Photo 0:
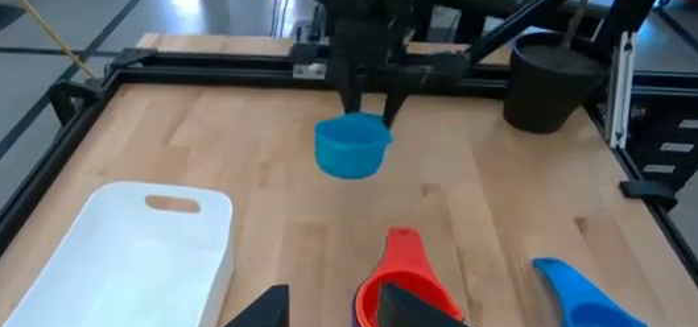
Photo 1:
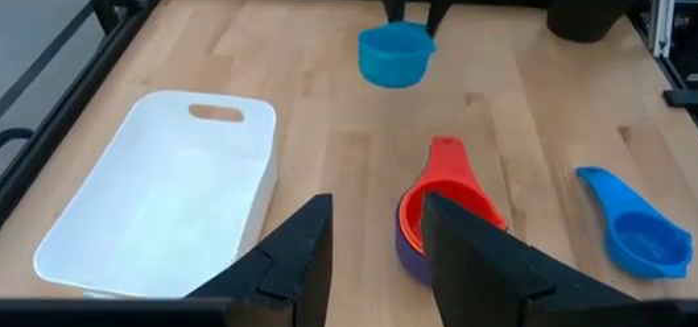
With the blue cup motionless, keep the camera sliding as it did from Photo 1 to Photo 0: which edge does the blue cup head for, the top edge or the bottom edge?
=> the bottom edge
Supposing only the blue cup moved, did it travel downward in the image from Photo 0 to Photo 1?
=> no
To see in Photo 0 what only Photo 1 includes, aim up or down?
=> down
